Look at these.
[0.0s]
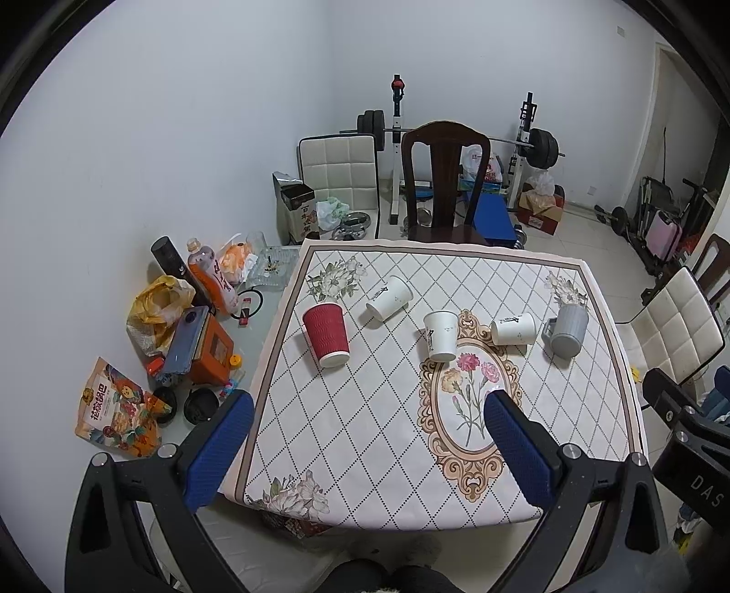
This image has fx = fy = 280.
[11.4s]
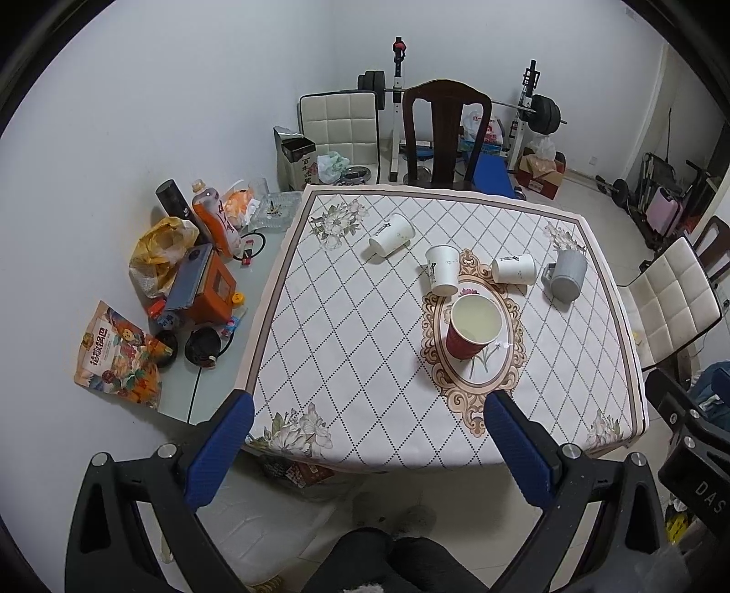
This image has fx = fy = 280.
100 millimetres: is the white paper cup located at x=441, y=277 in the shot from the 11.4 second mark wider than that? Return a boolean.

false

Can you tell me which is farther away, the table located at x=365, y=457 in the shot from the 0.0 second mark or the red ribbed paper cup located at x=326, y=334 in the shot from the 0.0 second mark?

red ribbed paper cup

